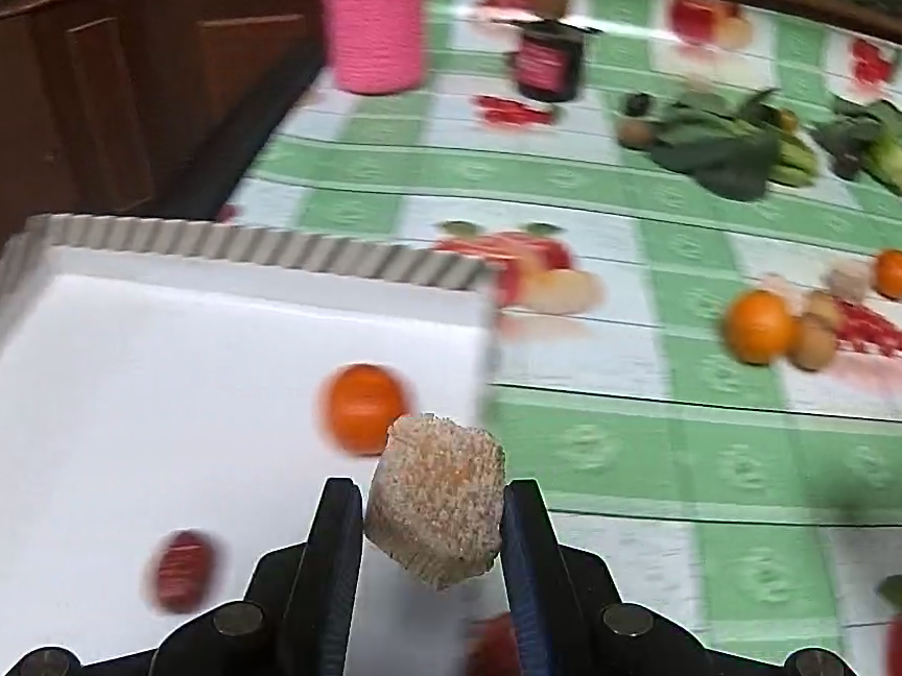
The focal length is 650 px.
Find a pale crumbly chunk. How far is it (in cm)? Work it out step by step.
Position in the image: (437, 487)
Edge pixels: (416, 576), (463, 427)
Span in pixels = sqrt((463 - 416)^2 + (576 - 427)^2) = 156 px
Physical span: about 3.0 cm
Distance = focal length * physical span / span in pixels = 650 * 3.0 / 156 = 12.5 cm
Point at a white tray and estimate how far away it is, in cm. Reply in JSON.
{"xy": [124, 384], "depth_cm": 24.6}
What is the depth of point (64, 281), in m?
0.286
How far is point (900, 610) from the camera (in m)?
0.184
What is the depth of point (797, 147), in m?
0.393
